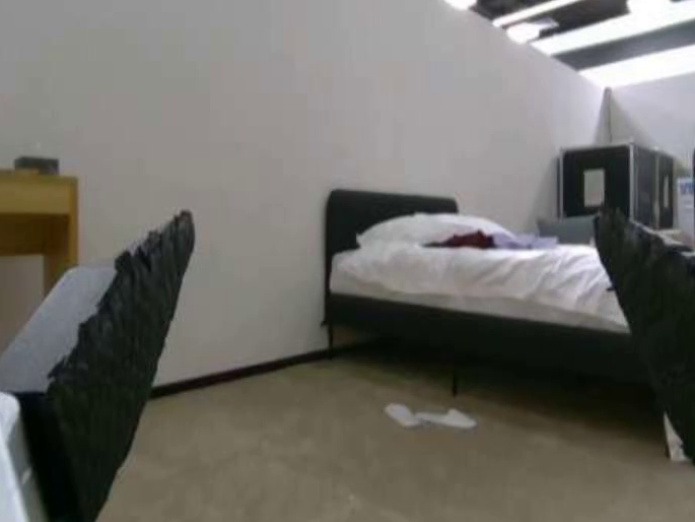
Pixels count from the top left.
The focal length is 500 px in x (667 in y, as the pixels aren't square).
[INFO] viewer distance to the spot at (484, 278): 2.33 metres
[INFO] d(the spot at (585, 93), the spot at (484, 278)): 4.47 metres
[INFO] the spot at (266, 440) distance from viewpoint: 1.95 metres
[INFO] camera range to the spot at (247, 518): 1.43 metres
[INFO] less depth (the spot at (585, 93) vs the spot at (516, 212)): The spot at (516, 212)
